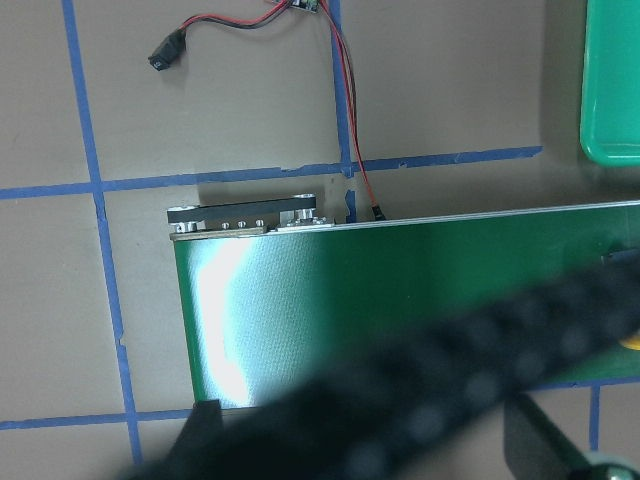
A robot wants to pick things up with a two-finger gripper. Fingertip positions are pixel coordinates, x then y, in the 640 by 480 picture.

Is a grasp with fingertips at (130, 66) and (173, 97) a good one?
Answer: No

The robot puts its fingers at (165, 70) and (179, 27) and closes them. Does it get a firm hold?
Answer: No

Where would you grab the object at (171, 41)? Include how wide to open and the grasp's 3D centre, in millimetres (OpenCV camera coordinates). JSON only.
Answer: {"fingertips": [[152, 39], [188, 63]], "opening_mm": 38, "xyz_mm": [-138, -172, 418]}

